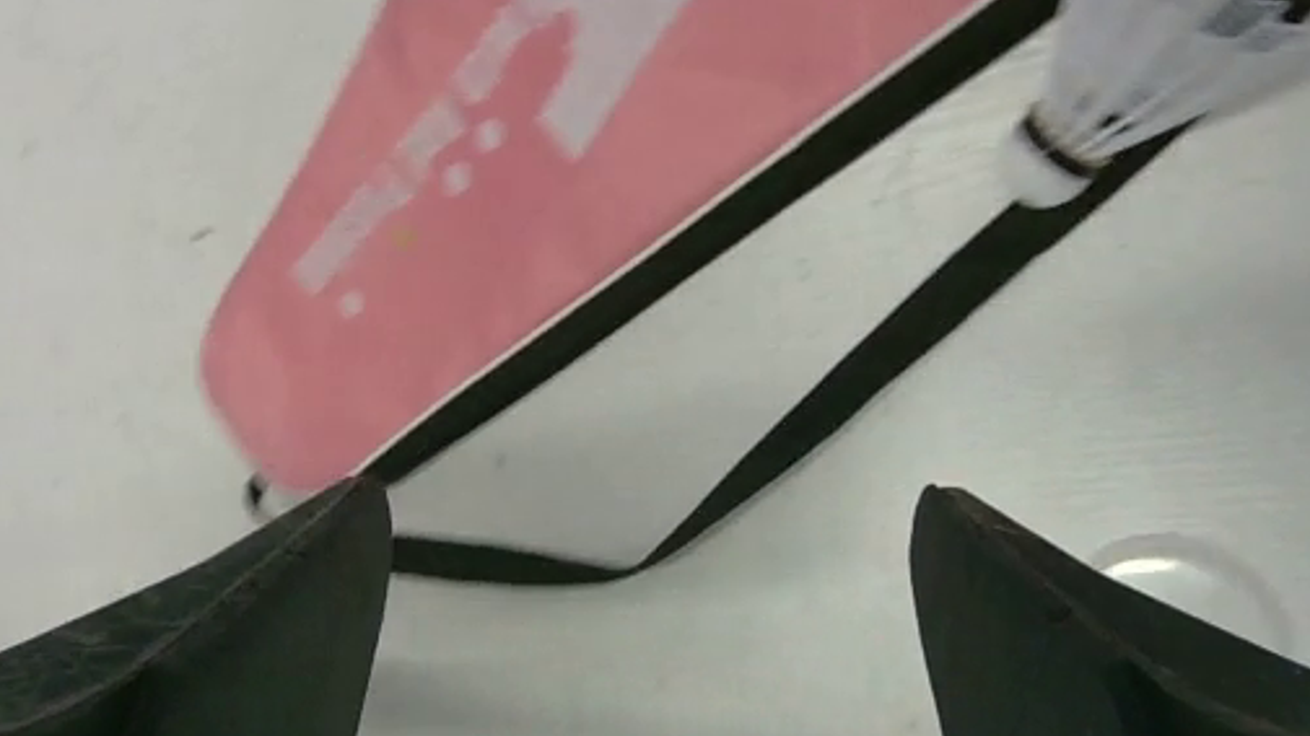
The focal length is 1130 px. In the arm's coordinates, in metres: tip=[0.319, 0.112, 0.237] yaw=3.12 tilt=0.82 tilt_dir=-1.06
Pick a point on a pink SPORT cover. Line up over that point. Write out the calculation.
Pink SPORT cover: pixel (616, 81)
Where the gripper would land: (1013, 299)
Offset right in the image: about -0.132 m
Offset up in the image: about 0.067 m
Image right, in the arm's axes = (cos(yaw), sin(yaw)) = (cos(3.12), sin(3.12)) = (-1.000, 0.022)
Image up, in the arm's axes = (-sin(yaw), cos(yaw)) = (-0.022, -1.000)
Move = offset right * image right + offset up * image up = -0.132 * (-1.000, 0.022) + 0.067 * (-0.022, -1.000) = (0.131, -0.070) m
New position = tip + move = (0.319, 0.112) + (0.131, -0.070) = (0.450, 0.042) m
Length of the move = sqrt(0.131^2 + (-0.070)^2) = 0.149 m
Lined up before moving (within 0.02 m)? 0.149 >= 0.02, so no
